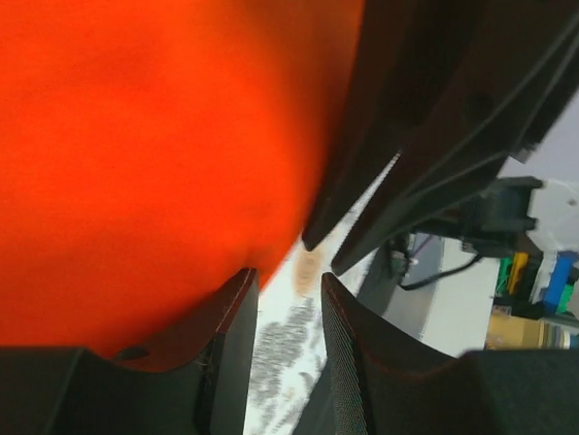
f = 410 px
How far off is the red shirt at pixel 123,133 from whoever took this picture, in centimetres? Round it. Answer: About 11 cm
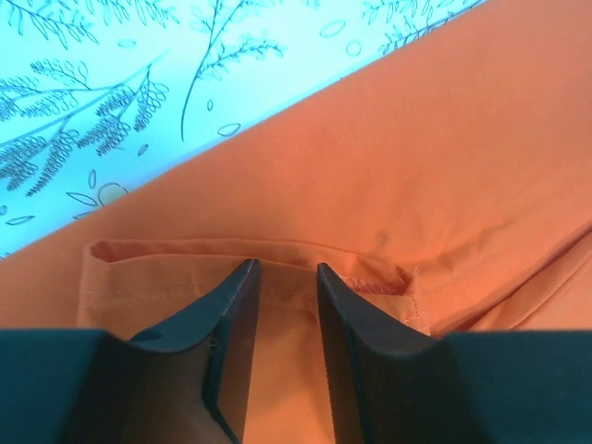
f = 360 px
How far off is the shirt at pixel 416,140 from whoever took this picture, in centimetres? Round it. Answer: About 16 cm
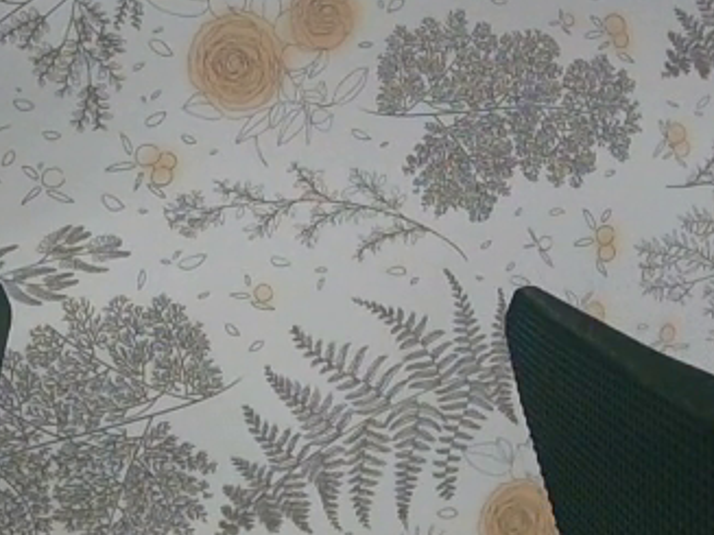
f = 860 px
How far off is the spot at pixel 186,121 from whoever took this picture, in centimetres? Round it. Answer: About 33 cm
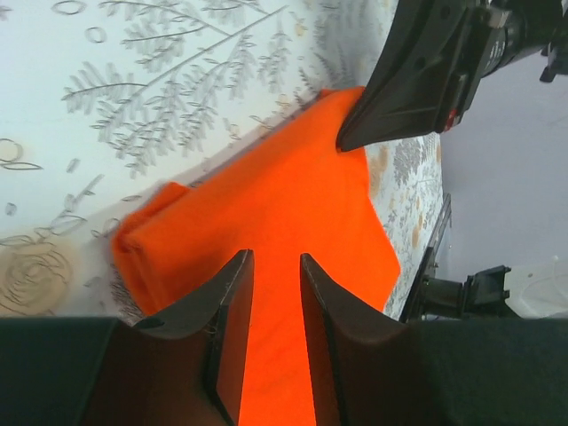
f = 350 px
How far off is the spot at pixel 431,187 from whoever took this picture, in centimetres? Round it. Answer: About 64 cm
